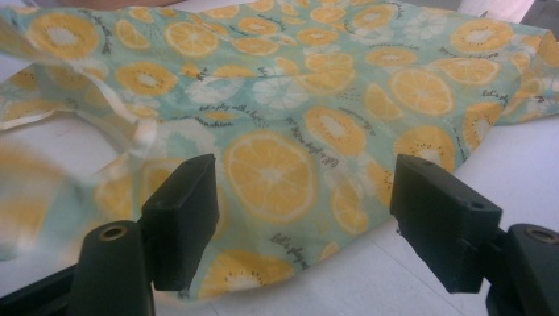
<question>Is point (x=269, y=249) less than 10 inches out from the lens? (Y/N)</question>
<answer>Y.</answer>
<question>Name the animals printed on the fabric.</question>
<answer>No animals; it's printed with fruit slices.</answer>
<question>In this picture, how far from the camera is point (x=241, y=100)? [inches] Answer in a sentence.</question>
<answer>From the lens, point (x=241, y=100) is about 8.6 inches away.</answer>
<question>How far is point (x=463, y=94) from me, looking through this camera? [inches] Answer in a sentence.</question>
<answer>The estimated depth of point (x=463, y=94) from the camera is 8.5 inches.</answer>
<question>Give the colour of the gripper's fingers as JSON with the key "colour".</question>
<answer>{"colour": "black"}</answer>
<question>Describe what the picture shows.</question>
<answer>A pale green cloth with a yellow-orange fruit slice print lies crumpled on a white surface, with two black gripper fingers in front of it.</answer>
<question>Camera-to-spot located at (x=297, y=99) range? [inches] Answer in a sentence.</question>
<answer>The z-distance from the camera to the spot located at (x=297, y=99) is 8.3 inches.</answer>
